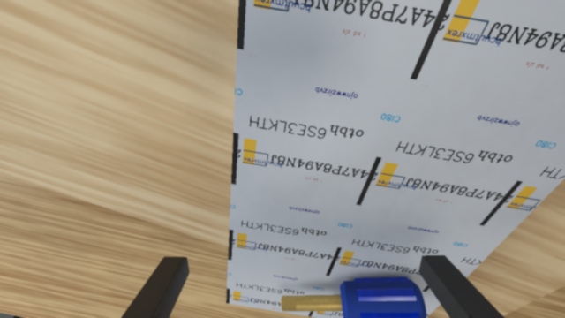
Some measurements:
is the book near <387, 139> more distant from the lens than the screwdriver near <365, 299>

Nope

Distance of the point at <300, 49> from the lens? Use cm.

Approximately 9.3 centimeters

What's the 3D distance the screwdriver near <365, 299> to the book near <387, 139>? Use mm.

Approximately 100 millimeters

